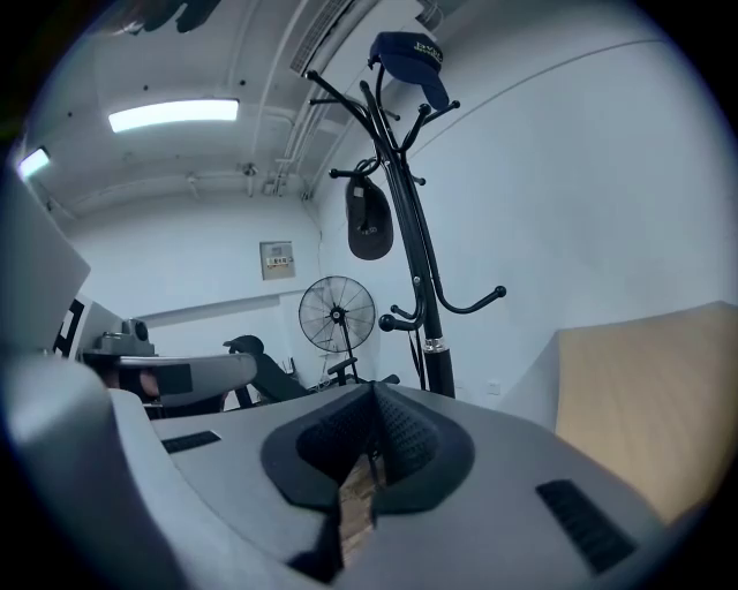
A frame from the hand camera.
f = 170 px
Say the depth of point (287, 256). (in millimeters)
2448 mm.
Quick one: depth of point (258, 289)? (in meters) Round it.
2.15 m.
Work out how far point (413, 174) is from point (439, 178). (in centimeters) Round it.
27 cm.
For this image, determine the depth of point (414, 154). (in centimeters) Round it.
117 cm.
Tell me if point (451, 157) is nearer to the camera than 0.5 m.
No.
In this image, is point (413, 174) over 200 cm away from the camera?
No.
